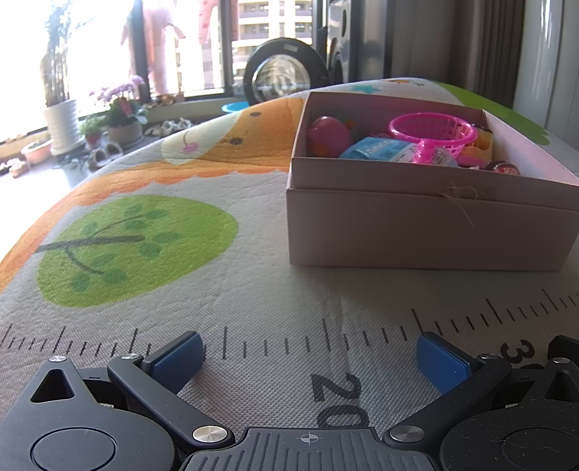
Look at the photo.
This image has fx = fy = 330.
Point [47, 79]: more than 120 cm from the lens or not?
Yes.
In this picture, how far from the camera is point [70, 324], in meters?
0.157 m, roughly.
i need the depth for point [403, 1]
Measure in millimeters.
About 525 mm from the camera.
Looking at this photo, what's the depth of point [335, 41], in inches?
I'd say 45.3 in.
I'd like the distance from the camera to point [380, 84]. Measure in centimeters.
Around 43.0 cm.
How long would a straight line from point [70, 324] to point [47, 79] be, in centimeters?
Just about 257.5 cm.
